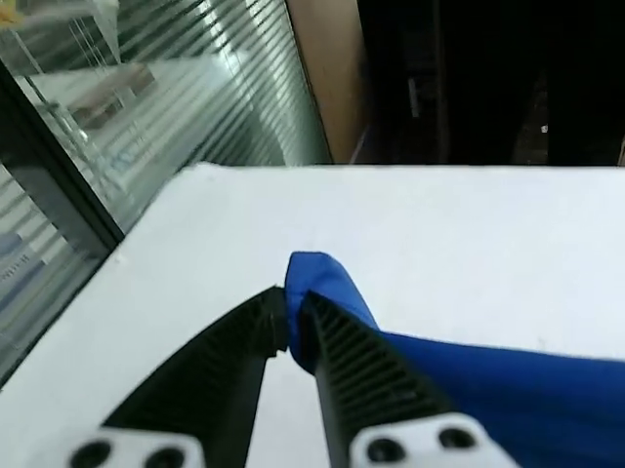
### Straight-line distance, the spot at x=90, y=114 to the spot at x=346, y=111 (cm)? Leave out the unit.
95.9

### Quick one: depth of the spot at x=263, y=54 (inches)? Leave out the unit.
44.0

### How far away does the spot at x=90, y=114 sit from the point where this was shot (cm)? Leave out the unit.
69.7

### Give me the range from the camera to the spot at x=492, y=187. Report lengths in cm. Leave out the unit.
55.8

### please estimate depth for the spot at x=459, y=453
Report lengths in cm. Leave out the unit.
7.1

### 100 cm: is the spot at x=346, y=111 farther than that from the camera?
Yes.

